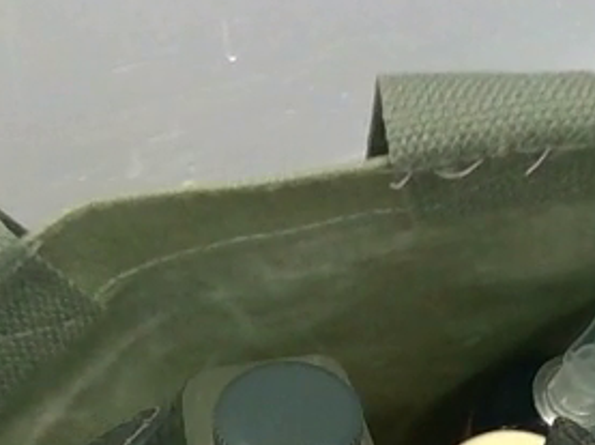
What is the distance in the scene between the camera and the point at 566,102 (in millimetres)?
151

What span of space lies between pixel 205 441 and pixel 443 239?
0.076 meters

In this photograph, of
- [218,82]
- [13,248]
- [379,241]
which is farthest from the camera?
[218,82]

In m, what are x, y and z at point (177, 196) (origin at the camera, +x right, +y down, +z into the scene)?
(-0.023, -0.005, 0.166)

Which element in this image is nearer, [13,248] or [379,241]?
[13,248]

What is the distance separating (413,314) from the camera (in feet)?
0.771

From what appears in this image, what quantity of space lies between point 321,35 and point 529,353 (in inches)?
7.31

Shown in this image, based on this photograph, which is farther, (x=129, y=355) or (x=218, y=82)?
(x=218, y=82)

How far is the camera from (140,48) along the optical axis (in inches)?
14.30

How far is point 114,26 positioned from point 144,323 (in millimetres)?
189

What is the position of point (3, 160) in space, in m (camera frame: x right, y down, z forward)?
(-0.127, -0.026, 0.383)

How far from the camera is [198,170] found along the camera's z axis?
429 millimetres

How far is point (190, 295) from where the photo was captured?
193 millimetres

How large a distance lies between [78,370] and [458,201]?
0.093 meters

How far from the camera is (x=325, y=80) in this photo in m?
0.415

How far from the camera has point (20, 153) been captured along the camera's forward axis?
1.256 feet

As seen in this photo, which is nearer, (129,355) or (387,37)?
(129,355)

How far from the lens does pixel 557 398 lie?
0.774 feet

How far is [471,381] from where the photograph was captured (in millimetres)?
290

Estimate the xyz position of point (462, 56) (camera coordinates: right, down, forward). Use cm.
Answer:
(8.5, -8.4, 43.7)

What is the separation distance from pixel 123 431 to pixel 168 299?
6.5 cm

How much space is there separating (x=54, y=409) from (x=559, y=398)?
138 mm

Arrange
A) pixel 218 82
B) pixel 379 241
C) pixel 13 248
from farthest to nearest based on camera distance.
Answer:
pixel 218 82 → pixel 379 241 → pixel 13 248
